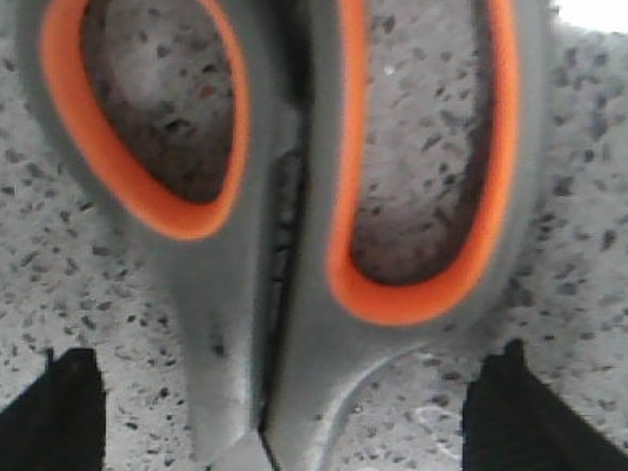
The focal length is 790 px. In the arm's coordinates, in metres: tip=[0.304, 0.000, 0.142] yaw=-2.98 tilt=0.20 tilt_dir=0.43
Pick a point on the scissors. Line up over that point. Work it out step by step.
Scissors: pixel (269, 394)
Where the gripper would land: (304, 347)
Gap right in the picture ≈ -0.006 m
Gap up in the picture ≈ -0.012 m
Picture right, in the arm's axes = (cos(yaw), sin(yaw)) = (cos(-2.98), sin(-2.98)) = (-0.987, -0.161)
Picture up, in the arm's axes = (-sin(yaw), cos(yaw)) = (0.161, -0.987)
Move = gap right × picture right + gap up × picture up = -0.006 × (-0.987, -0.161) + (-0.012) × (0.161, -0.987) = (0.004, 0.013) m
Goal = tip + move = (0.304, 0.000) + (0.004, 0.013) = (0.308, 0.013) m
Distance to move = √(0.004² + 0.013²) = 0.014 m
Already lined up (within 0.02 m)? 0.014 < 0.02, so yes
